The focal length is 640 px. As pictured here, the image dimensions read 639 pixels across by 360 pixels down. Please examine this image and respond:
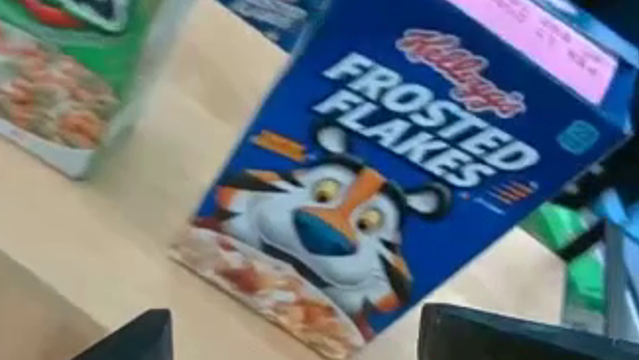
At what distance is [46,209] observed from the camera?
0.650ft

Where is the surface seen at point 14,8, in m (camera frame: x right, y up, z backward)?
(-0.088, 0.050, -0.177)

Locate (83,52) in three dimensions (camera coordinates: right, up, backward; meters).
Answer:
(-0.068, 0.037, -0.180)

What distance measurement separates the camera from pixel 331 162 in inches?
7.03

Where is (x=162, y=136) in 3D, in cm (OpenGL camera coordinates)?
(-6.3, 1.7, -25.2)

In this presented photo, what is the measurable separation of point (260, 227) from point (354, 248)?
29mm

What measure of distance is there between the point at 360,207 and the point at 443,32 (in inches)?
2.18

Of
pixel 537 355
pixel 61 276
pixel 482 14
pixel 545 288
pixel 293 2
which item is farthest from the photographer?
pixel 293 2

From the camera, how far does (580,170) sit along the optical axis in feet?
0.540

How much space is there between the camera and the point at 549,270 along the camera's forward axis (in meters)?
0.348

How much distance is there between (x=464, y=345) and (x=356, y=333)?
0.127 m

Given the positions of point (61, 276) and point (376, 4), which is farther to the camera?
point (61, 276)

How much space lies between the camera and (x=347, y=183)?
0.597 ft

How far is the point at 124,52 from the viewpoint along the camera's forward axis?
177mm

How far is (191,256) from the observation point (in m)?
0.211

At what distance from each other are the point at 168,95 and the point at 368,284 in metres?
0.128

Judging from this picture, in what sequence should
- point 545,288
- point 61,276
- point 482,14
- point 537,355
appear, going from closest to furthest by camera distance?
1. point 537,355
2. point 482,14
3. point 61,276
4. point 545,288

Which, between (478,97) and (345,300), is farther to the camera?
(345,300)

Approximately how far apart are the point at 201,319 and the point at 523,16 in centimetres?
12.8

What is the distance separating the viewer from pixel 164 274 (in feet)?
0.680

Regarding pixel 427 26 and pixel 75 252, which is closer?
pixel 427 26

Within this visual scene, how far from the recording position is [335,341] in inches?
8.52

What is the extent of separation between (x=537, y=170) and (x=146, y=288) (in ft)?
0.395
